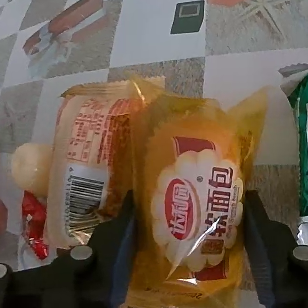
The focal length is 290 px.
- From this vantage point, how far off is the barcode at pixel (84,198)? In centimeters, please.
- 13.2 centimeters.
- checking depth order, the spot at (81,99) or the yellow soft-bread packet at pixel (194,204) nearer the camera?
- The yellow soft-bread packet at pixel (194,204).
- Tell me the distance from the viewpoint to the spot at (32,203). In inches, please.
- 6.7 inches.
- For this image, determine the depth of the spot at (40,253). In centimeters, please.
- 18.1 centimeters.
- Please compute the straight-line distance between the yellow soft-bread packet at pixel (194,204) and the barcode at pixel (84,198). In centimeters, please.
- 5.7 centimeters.
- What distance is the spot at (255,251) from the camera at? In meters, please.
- 0.088 meters.
